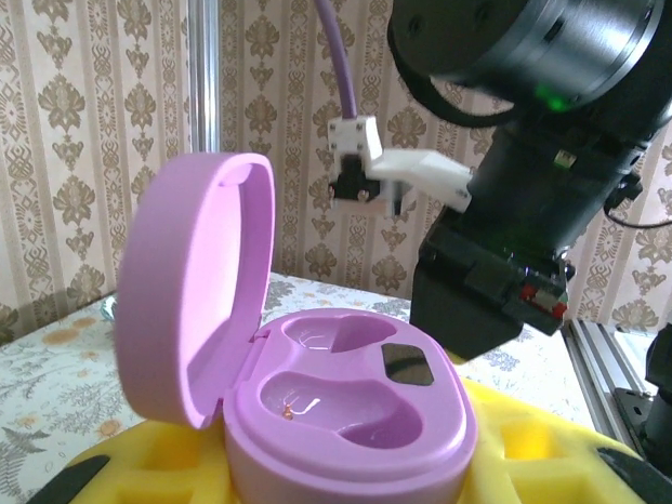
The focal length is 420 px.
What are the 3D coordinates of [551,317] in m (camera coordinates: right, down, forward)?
(0.090, 0.027, 0.173)

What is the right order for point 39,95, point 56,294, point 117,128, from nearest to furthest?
point 39,95, point 56,294, point 117,128

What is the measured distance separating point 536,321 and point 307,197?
0.674m

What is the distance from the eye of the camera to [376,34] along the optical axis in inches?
27.56

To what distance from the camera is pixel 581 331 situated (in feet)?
2.232

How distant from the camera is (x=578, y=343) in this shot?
651 mm

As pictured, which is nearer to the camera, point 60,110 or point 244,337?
point 244,337

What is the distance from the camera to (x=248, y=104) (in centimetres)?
80.8

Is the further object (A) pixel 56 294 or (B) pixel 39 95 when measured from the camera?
(A) pixel 56 294

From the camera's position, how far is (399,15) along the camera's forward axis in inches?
5.38

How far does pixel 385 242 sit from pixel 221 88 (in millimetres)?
437

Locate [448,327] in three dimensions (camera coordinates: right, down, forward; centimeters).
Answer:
(5.8, 3.9, 21.6)

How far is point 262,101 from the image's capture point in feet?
2.616

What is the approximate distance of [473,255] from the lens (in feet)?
0.569

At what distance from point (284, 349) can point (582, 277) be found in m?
0.752

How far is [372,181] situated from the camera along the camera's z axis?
0.209m

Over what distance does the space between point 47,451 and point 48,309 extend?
28.3cm

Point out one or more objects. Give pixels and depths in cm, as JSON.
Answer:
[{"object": "lilac charging case", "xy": [351, 412], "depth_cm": 6.8}]
